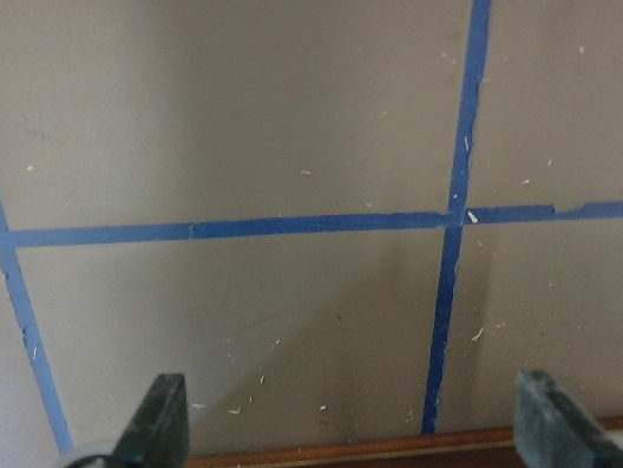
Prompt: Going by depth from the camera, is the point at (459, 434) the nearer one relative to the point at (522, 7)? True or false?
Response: false

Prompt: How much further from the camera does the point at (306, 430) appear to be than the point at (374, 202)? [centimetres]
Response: Around 7.1 cm deeper.

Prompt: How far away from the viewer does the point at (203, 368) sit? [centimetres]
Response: That's 33.3 cm.

